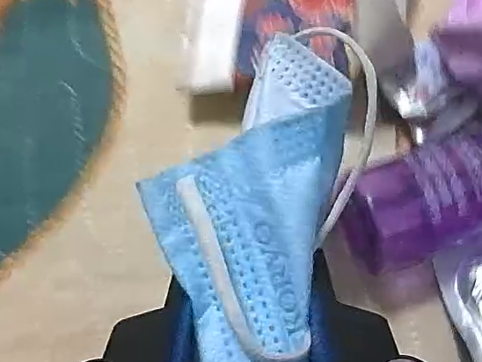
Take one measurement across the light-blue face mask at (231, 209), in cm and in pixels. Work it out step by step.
Real span: about 3.9 cm
Endpoints: (137, 186), (326, 234)
Span in the image = sqrt((326 - 137)^2 + (234 - 186)^2) = 195 px
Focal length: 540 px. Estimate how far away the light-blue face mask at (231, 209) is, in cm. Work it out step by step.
Depth = focal length * real span / span in the image = 540 * 3.9 / 195 = 10.8 cm
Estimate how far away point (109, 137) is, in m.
0.181
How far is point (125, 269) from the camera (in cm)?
16.4
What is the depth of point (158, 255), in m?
0.166
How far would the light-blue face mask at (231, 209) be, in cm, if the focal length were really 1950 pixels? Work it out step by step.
Depth = focal length * real span / span in the image = 1950 * 3.9 / 195 = 39.0 cm
